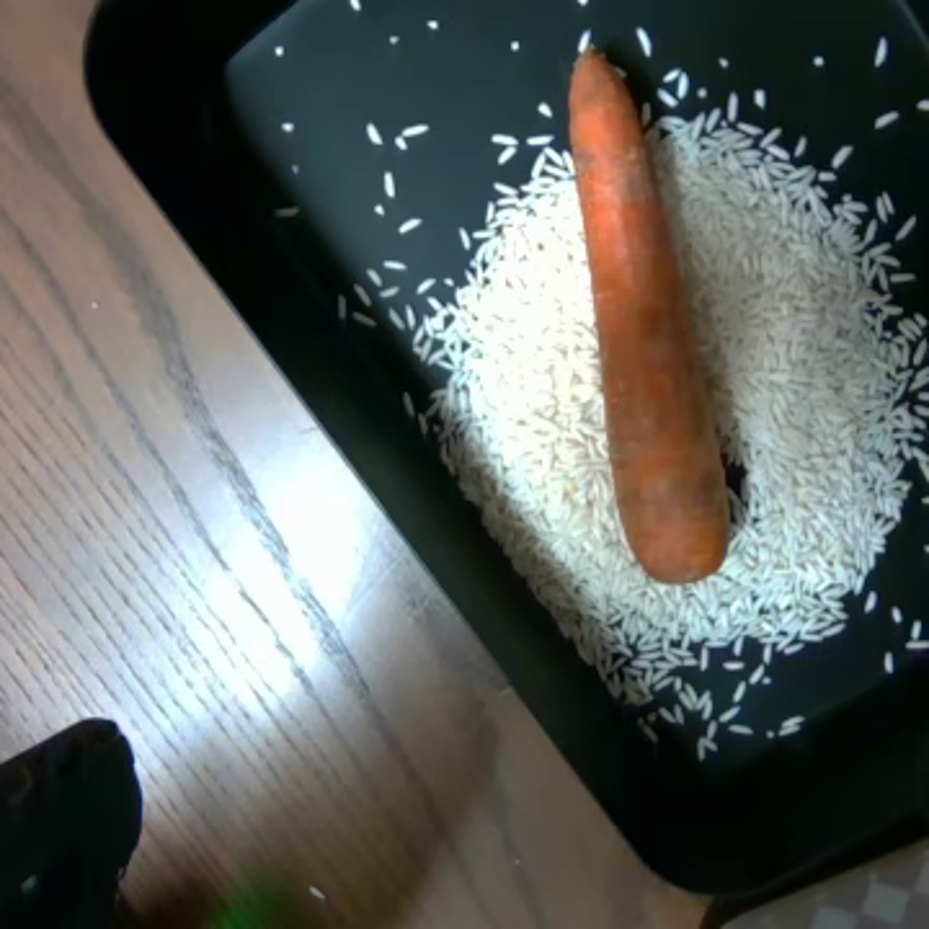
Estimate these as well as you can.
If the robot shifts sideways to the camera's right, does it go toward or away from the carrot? Toward.
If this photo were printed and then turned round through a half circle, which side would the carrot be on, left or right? Left.
